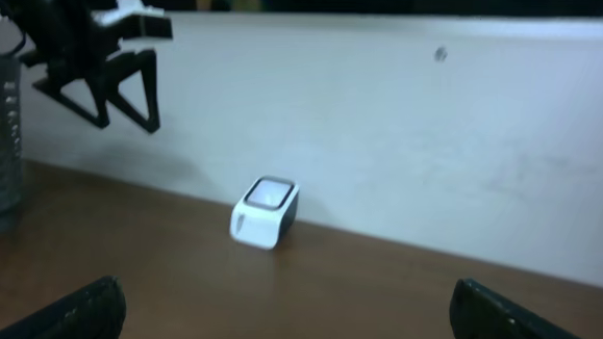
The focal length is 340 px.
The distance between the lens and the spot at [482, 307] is 8.2 centimeters.
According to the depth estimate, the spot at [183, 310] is 41.4 centimeters from the camera.
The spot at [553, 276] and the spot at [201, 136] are 70.3 centimeters apart.
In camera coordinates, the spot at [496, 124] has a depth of 55.2 centimeters.
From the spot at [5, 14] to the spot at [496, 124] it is 63.0 centimeters.
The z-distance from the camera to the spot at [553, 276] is 57.8 centimeters.
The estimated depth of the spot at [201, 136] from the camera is 72.9 centimeters.
